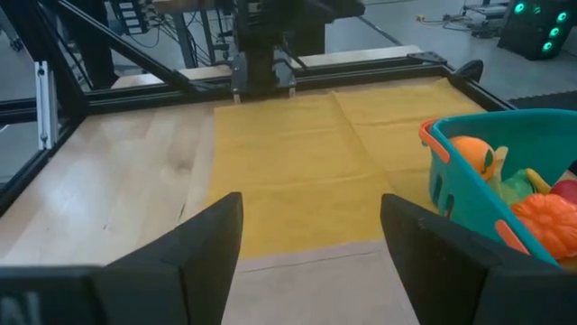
From the viewpoint of this photo, the point at (x=219, y=284) is eight centimetres away.
The segment joining the point at (x=198, y=77) and the point at (x=21, y=109) has a length of thirty-four centimetres.
The depth at the point at (x=538, y=75) is two hundred forty-one centimetres.
The 3D distance between the point at (x=219, y=284) and the point at (x=462, y=31) comes to four hundred eighteen centimetres.
The z-distance from the camera to the point at (x=21, y=109) is fifty-five centimetres.
In camera coordinates, the point at (x=543, y=163) has a depth of thirty-two centimetres.
In this image, the depth of the point at (x=315, y=16) is roughly thirty-seven centimetres.
The estimated distance from the point at (x=538, y=75) to the point at (x=315, y=16) is two hundred ninety-four centimetres.
